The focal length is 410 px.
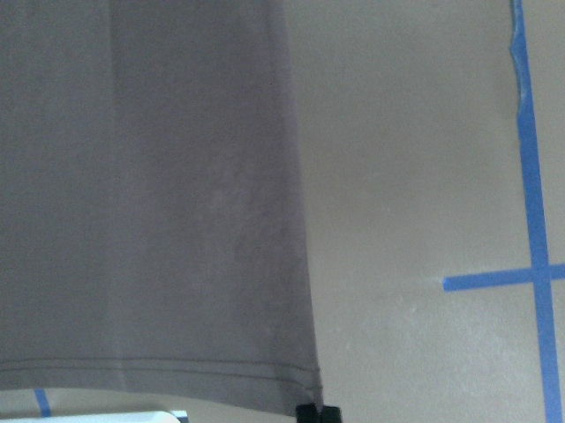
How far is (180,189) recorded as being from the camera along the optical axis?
0.919 feet

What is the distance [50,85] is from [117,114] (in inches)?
2.19

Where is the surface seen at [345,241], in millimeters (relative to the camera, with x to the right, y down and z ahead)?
(41, 21, 272)

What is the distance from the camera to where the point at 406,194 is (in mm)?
261

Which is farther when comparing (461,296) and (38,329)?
(38,329)

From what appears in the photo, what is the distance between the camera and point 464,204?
256 millimetres

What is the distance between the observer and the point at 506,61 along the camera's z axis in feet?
0.789

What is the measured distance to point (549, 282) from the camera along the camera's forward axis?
10.00 inches

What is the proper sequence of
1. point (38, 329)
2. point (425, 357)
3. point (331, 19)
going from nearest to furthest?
1. point (331, 19)
2. point (425, 357)
3. point (38, 329)

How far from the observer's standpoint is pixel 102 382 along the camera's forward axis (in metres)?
0.296

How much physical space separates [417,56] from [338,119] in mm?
60

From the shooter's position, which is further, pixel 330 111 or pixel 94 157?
pixel 94 157

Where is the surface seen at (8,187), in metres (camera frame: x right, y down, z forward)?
(-0.207, -0.017, 0.307)

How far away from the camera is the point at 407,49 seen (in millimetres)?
249

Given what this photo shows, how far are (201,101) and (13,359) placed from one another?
0.245 meters

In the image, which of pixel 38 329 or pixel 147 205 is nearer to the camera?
pixel 147 205

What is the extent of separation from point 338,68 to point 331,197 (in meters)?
0.082

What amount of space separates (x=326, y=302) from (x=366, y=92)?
142 millimetres

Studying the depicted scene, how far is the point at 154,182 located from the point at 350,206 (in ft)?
0.442

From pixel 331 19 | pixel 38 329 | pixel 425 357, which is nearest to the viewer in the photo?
pixel 331 19

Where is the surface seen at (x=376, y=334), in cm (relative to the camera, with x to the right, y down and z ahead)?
(6.3, 8.5, 27.8)

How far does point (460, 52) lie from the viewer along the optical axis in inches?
9.61

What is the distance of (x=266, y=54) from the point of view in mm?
262
